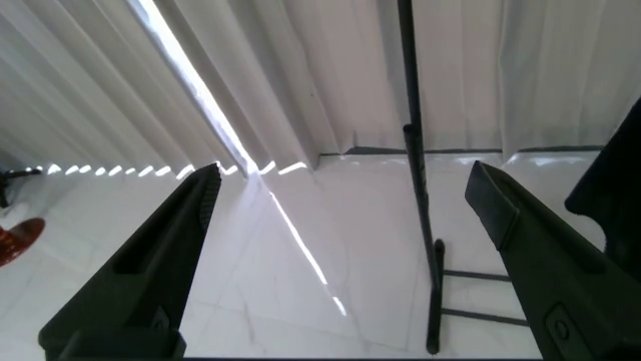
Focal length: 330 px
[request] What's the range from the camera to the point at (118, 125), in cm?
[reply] 196.1 cm
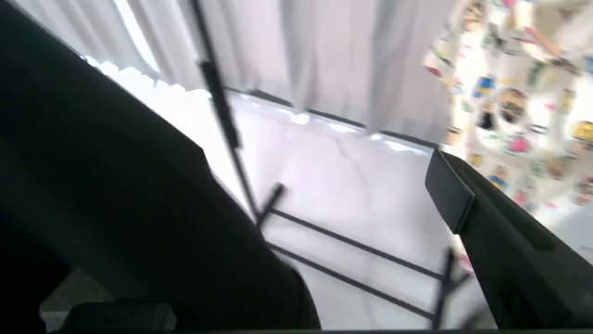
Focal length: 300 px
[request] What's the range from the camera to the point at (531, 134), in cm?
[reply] 36.3 cm
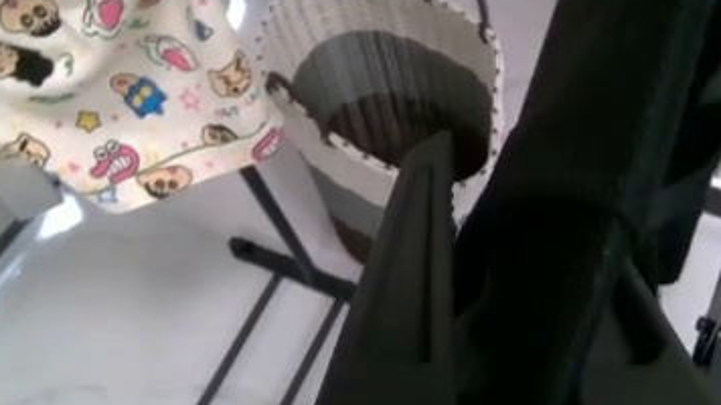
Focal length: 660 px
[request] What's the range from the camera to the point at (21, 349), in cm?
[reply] 137.3 cm
